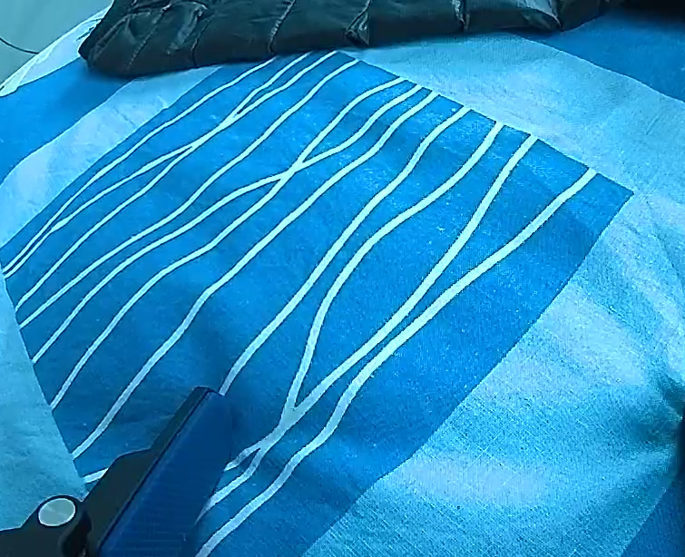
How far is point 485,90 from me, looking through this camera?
159 millimetres

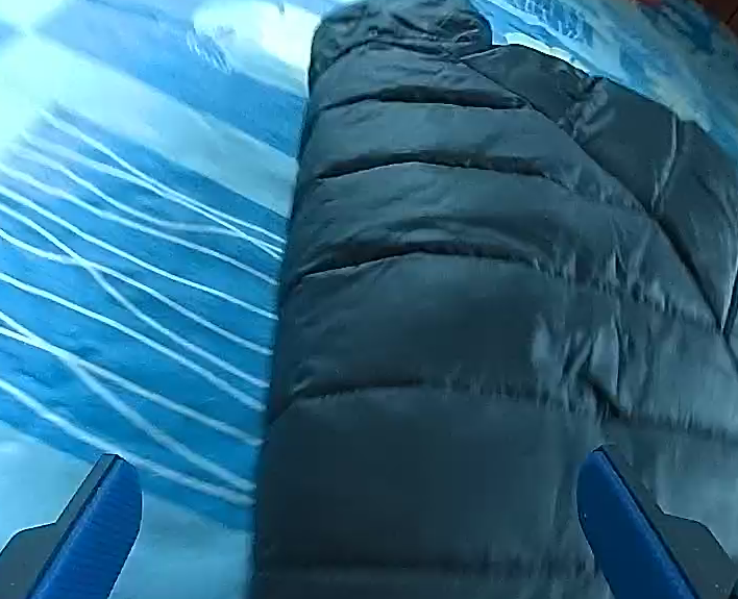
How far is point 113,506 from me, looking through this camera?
97 millimetres

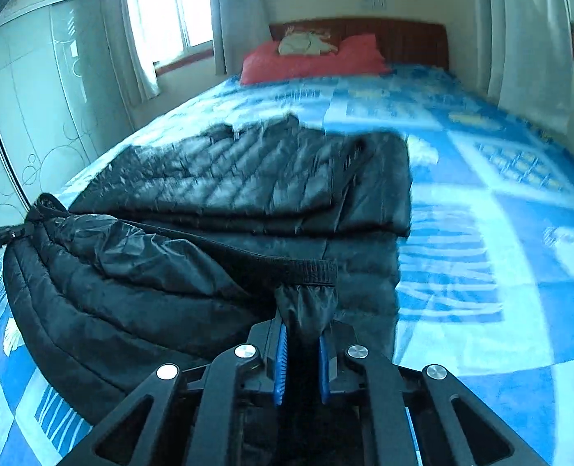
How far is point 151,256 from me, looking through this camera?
188 millimetres

